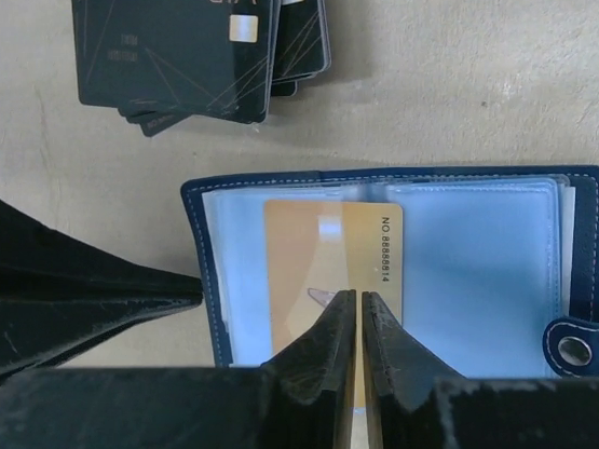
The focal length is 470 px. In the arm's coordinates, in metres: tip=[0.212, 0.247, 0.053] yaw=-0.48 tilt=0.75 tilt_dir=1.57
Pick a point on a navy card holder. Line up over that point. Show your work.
Navy card holder: pixel (512, 311)
Where the gripper would land: (394, 278)
Gap right in the picture ≈ 0.044 m
Gap up in the picture ≈ -0.009 m
Picture right, in the arm's axes = (cos(yaw), sin(yaw)) = (cos(-0.48), sin(-0.48)) = (0.887, -0.462)
Picture up, in the arm's axes = (-sin(yaw), cos(yaw)) = (0.462, 0.887)
Move = gap right × picture right + gap up × picture up = 0.044 × (0.887, -0.462) + (-0.009) × (0.462, 0.887) = (0.035, -0.028) m
Target = tip + move = (0.212, 0.247) + (0.035, -0.028) = (0.247, 0.219) m
Length of the move = √(0.035² + (-0.028)²) = 0.045 m
Lined up already (within 0.02 m)? 0.045 ≥ 0.02, so no
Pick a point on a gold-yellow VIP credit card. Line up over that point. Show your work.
Gold-yellow VIP credit card: pixel (334, 241)
Where the gripper would land: (394, 278)
Gap right in the picture ≈ -0.022 m
Gap up in the picture ≈ 0.014 m
Picture right, in the arm's axes = (cos(yaw), sin(yaw)) = (cos(-0.48), sin(-0.48)) = (0.887, -0.462)
Picture up, in the arm's axes = (-sin(yaw), cos(yaw)) = (0.462, 0.887)
Move = gap right × picture right + gap up × picture up = -0.022 × (0.887, -0.462) + 0.014 × (0.462, 0.887) = (-0.013, 0.023) m
Target = tip + move = (0.212, 0.247) + (-0.013, 0.023) = (0.199, 0.270) m
Length of the move = √((-0.013)² + 0.023²) = 0.026 m
Lined up already (within 0.02 m)? 0.026 ≥ 0.02, so no
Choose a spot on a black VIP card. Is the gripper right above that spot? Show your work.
Black VIP card: pixel (175, 19)
Where the gripper would land: (394, 278)
Gap right in the picture ≈ -0.073 m
Gap up in the picture ≈ 0.095 m
Picture right, in the arm's axes = (cos(yaw), sin(yaw)) = (cos(-0.48), sin(-0.48)) = (0.887, -0.462)
Picture up, in the arm's axes = (-sin(yaw), cos(yaw)) = (0.462, 0.887)
Move = gap right × picture right + gap up × picture up = -0.073 × (0.887, -0.462) + 0.095 × (0.462, 0.887) = (-0.021, 0.118) m
Target = tip + move = (0.212, 0.247) + (-0.021, 0.118) = (0.191, 0.365) m
Length of the move = √((-0.021)² + 0.118²) = 0.120 m
Lined up (within 0.02 m)? 0.120 ≥ 0.02, so no
